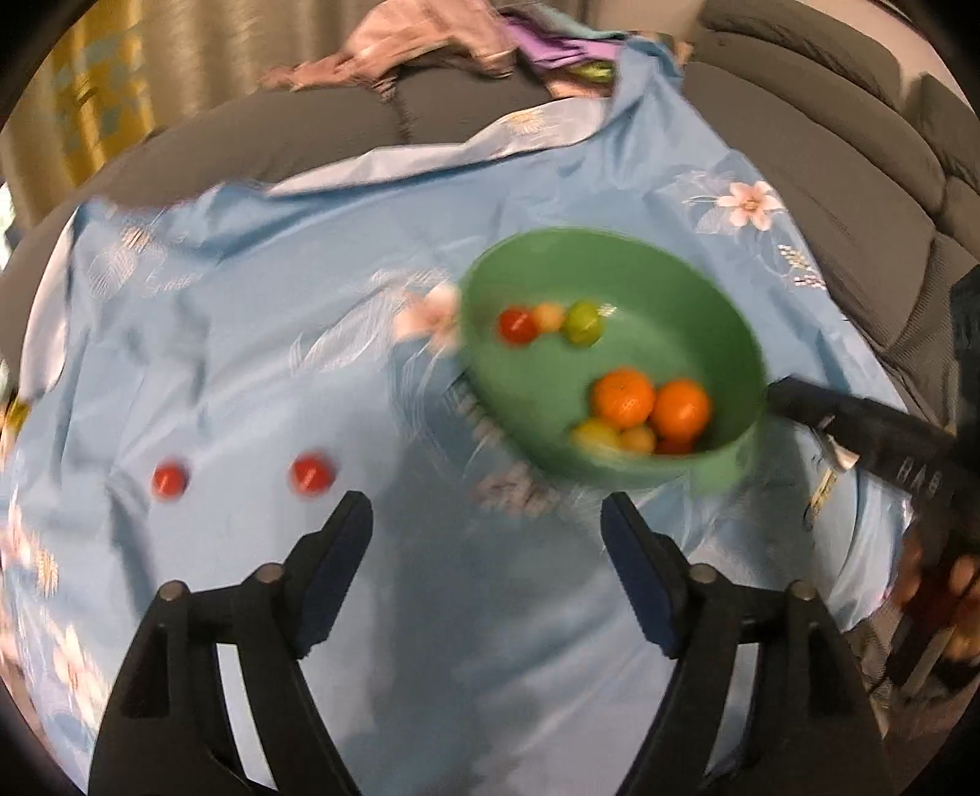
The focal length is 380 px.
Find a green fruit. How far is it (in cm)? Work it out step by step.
Position in the image: (583, 327)
Edges: (565, 318), (603, 330)
Size in the image = sqrt((603 - 565)^2 + (330 - 318)^2) = 40 px
True size: about 3.1 cm
Depth = focal length * true size / size in the image = 380 * 3.1 / 40 = 29.4 cm
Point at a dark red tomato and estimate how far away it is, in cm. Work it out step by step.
Position in the image: (519, 327)
Edges: (509, 307), (524, 345)
Size in the image = sqrt((524 - 509)^2 + (345 - 307)^2) = 41 px
True size: about 3.0 cm
Depth = focal length * true size / size in the image = 380 * 3.0 / 41 = 27.8 cm
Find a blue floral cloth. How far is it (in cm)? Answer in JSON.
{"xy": [239, 330], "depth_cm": 28.7}
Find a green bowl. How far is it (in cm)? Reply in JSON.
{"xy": [672, 324], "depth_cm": 28.7}
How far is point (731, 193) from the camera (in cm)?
46.4
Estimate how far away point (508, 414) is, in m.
0.180
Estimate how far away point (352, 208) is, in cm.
43.3
